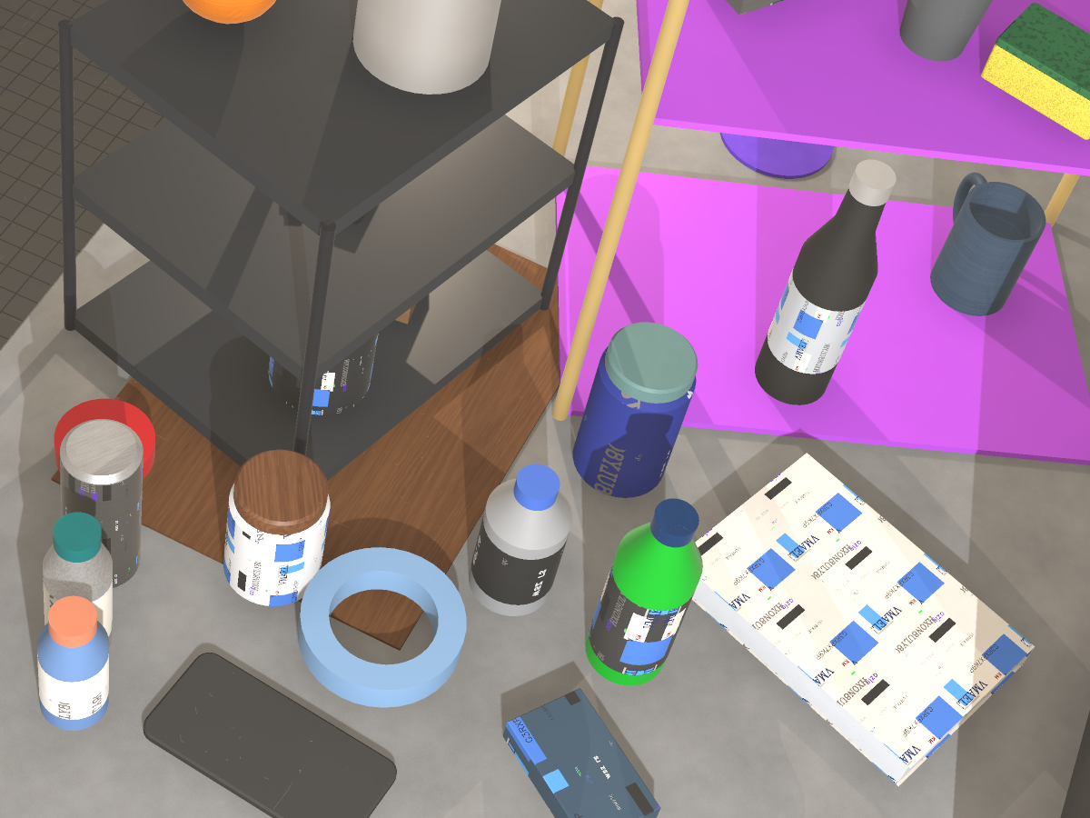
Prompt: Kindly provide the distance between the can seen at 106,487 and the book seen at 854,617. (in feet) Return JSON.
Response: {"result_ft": 1.8}

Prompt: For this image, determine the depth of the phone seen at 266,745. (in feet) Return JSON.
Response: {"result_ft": 4.4}

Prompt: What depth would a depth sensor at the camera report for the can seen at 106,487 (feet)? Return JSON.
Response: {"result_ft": 4.3}

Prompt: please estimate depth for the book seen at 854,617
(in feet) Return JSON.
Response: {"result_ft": 4.8}

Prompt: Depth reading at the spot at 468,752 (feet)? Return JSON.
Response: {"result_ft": 4.5}

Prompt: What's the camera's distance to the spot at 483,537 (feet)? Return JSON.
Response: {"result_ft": 4.6}

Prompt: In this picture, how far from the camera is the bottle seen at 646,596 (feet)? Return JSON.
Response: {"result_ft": 4.4}

